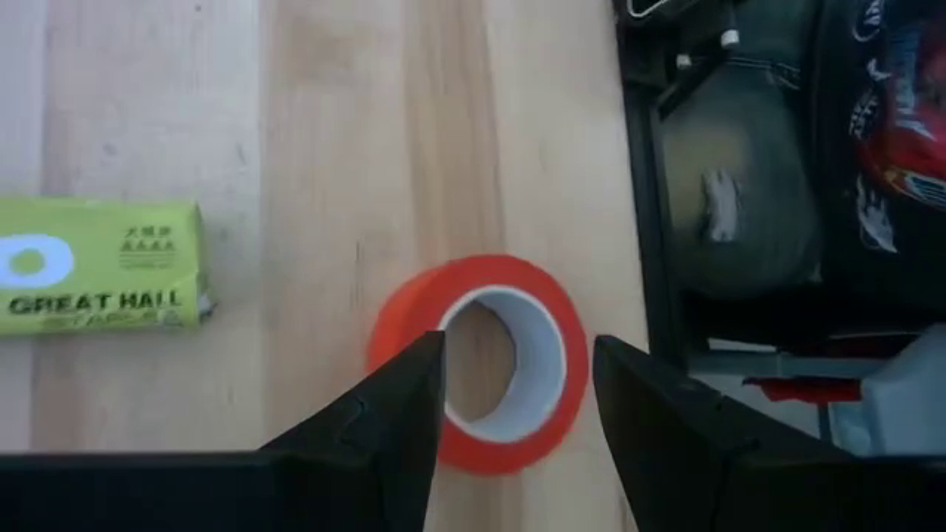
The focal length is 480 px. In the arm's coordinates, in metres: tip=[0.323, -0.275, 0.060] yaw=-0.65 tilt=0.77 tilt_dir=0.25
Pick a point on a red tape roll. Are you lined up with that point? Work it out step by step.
Red tape roll: pixel (481, 362)
Spot straight below the gripper: (444, 359)
Error right in the picture ≈ 0.012 m
Error up in the picture ≈ -0.001 m
Picture right, in the arm's axes = (cos(yaw), sin(yaw)) = (cos(-0.65), sin(-0.65)) = (0.796, -0.605)
Picture up, in the arm's axes = (-sin(yaw), cos(yaw)) = (0.605, 0.796)
Move = error right × picture right + error up × picture up = 0.012 × (0.796, -0.605) + (-0.001) × (0.605, 0.796) = (0.009, -0.008) m
Target = tip + move = (0.323, -0.275) + (0.009, -0.008) = (0.332, -0.283) m
Length of the move = √(0.009² + (-0.008)²) = 0.012 m
Lined up (within 0.02 m)? 0.012 < 0.02, so yes
